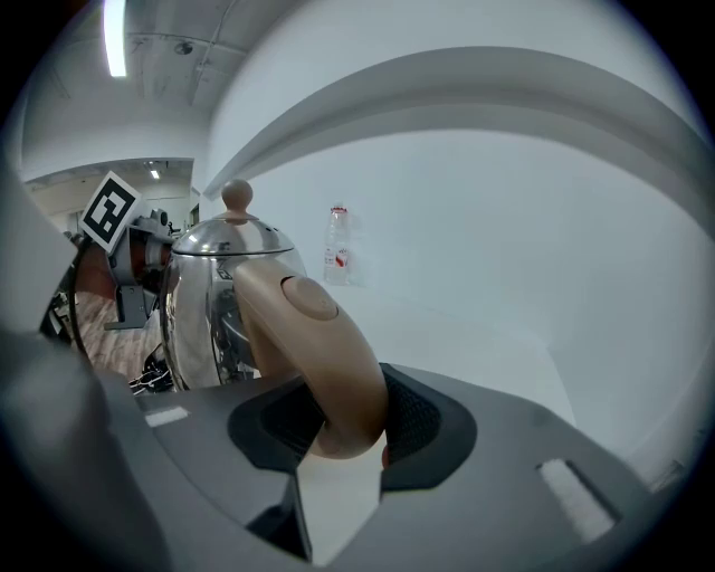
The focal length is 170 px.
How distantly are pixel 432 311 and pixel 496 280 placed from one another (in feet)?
0.67

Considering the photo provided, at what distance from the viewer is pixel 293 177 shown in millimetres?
755

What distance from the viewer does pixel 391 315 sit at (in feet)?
1.54

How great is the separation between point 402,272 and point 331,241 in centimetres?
28.7

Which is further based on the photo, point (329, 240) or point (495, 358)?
point (329, 240)

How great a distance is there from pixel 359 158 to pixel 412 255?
401 millimetres

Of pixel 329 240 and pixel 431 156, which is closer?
pixel 431 156

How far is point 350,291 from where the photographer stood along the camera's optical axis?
0.61 meters

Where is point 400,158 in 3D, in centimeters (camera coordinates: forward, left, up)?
(44.6, -13.2, 39.0)

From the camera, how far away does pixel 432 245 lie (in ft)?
1.50

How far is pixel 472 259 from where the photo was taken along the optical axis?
0.40 meters

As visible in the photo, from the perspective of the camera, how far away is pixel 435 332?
39.5 cm

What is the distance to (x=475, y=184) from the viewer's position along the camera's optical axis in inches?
13.80

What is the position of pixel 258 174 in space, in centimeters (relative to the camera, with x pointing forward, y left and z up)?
(97.7, 70.5, 77.3)

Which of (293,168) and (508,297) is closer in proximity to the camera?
(508,297)

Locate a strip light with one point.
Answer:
(116, 34)

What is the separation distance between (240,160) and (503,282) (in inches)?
66.41

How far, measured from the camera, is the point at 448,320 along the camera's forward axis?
1.481 feet
